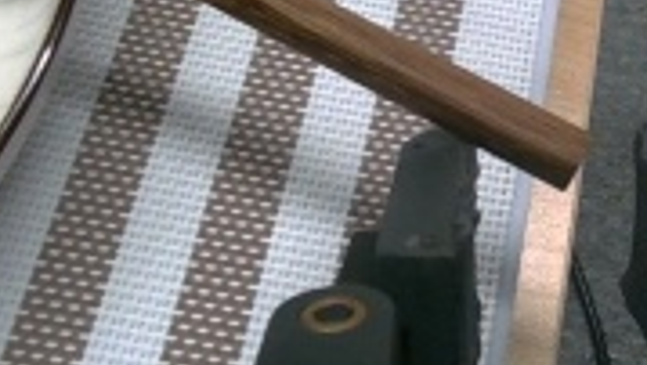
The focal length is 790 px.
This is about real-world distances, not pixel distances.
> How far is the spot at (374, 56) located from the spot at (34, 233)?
0.073m.
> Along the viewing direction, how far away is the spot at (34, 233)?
0.134m.
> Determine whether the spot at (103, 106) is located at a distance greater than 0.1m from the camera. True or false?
True.
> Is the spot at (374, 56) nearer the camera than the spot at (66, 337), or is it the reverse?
The spot at (374, 56).
